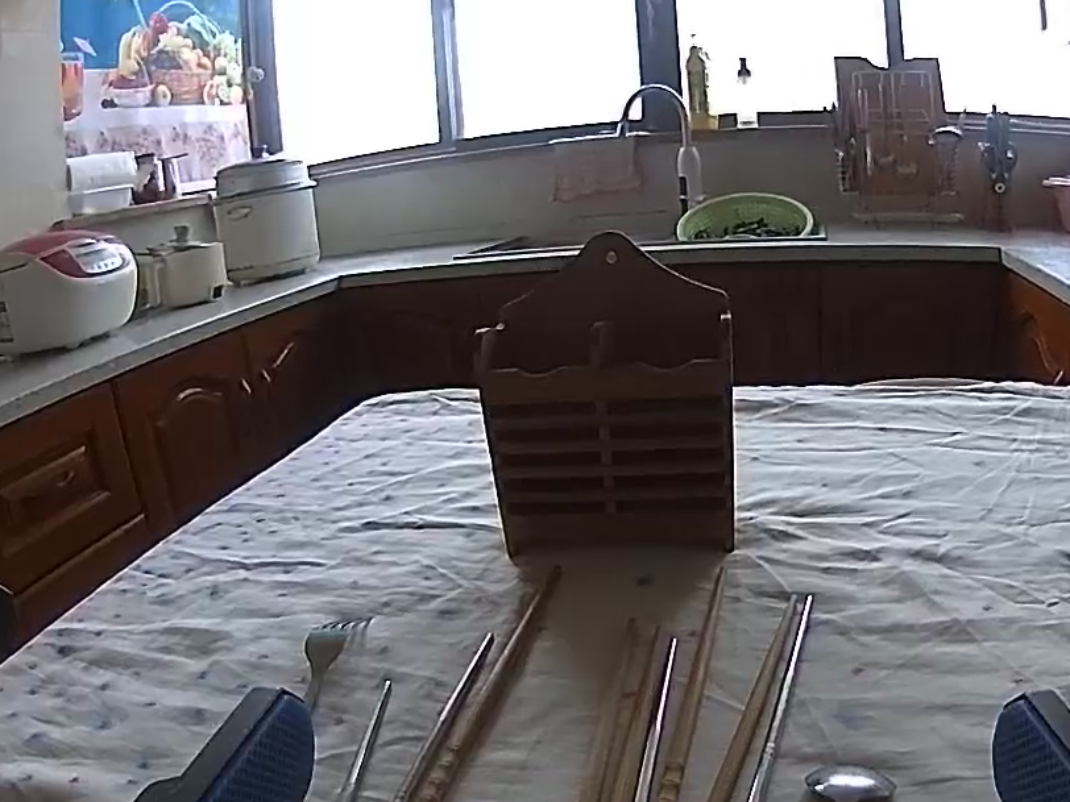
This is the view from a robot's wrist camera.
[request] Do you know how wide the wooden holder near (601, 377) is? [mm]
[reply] 144 mm
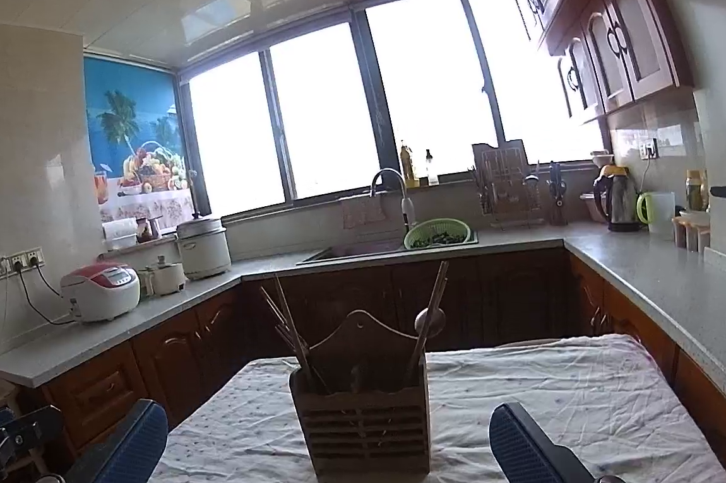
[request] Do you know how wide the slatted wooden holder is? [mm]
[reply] 147 mm
